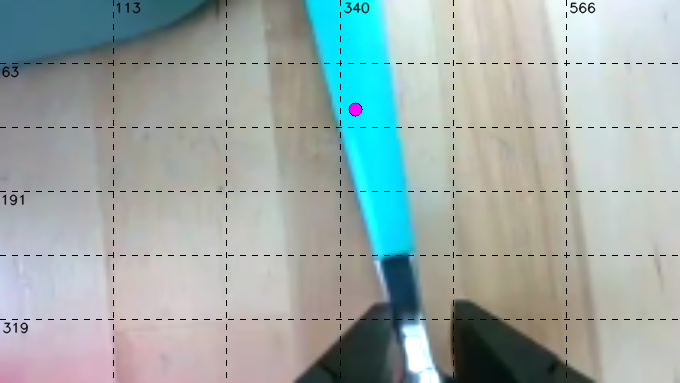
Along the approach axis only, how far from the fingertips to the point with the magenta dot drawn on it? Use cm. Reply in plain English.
About 0.8 cm.
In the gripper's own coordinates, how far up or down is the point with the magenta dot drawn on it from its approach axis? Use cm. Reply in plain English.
You need 4.8 cm up.
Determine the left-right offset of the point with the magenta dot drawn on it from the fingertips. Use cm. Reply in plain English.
Best guess: 1.6 cm left.
